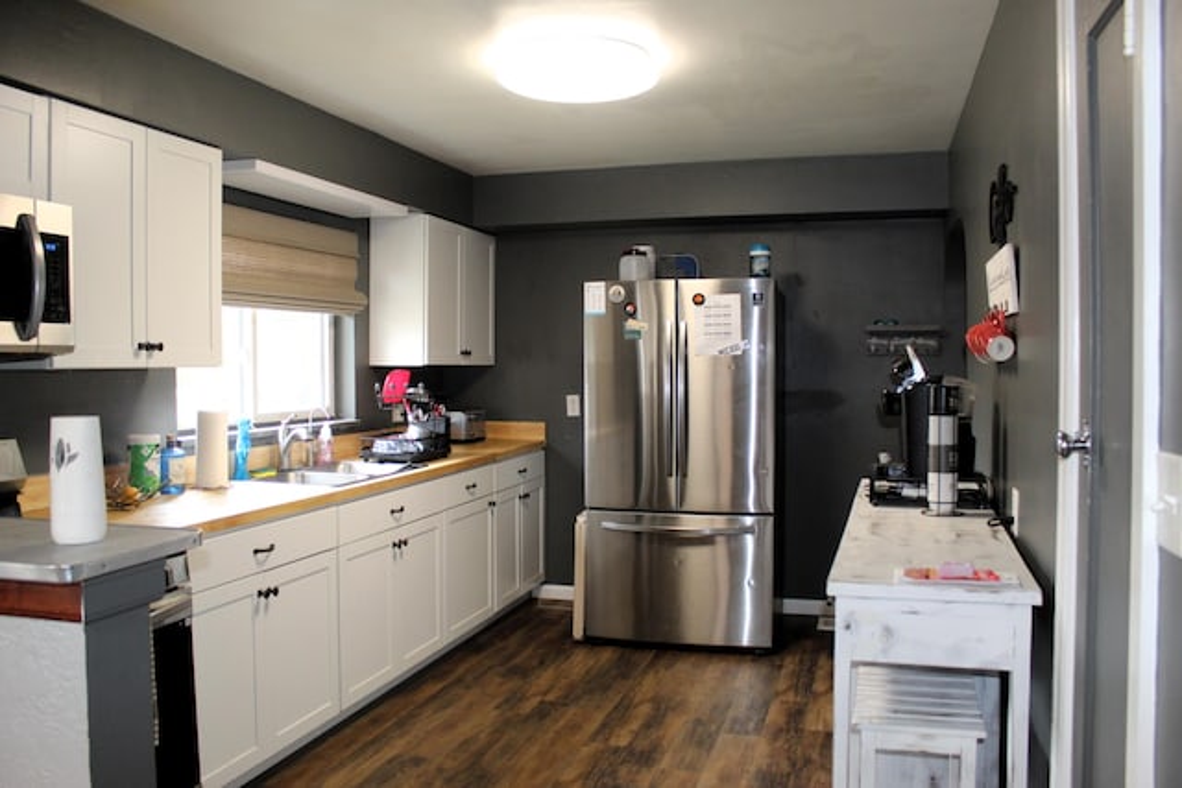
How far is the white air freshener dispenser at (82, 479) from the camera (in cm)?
173.1
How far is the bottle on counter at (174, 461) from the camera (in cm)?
323.8
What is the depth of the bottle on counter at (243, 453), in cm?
359.6
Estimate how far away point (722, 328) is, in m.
4.29
